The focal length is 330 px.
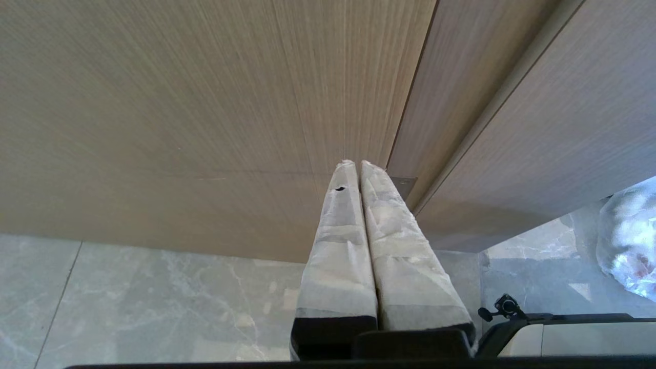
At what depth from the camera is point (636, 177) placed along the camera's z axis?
1.042ft

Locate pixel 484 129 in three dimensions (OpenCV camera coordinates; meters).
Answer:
(0.123, -0.047, 0.262)

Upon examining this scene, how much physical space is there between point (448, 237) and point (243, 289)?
416mm

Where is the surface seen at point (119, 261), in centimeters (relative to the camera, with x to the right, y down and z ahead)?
(-44.7, 15.5, 71.1)

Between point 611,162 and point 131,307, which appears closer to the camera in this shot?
point 611,162

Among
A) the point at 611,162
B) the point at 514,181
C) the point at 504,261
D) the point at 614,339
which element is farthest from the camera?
the point at 504,261

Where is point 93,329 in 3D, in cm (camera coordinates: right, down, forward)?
(-47.4, 28.5, 67.1)

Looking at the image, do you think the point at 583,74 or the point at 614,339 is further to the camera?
the point at 614,339

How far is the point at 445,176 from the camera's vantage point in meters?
0.352

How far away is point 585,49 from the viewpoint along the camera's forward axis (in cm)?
18.0

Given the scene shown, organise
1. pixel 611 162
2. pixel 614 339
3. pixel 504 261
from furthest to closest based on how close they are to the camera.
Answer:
pixel 504 261 > pixel 614 339 > pixel 611 162

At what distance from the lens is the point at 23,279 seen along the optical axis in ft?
2.320

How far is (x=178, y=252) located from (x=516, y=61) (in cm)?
70.9

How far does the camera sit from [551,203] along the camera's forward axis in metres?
0.402

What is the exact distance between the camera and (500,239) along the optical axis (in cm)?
57.0

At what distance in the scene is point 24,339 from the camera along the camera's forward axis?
669mm

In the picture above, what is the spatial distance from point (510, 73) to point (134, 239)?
670mm

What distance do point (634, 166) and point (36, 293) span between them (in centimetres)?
100.0

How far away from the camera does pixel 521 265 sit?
0.671m

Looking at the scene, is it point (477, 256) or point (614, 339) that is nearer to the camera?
point (614, 339)

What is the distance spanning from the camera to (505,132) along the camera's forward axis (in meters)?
0.265

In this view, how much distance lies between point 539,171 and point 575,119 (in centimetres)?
9.5

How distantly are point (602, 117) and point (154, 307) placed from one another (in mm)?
767
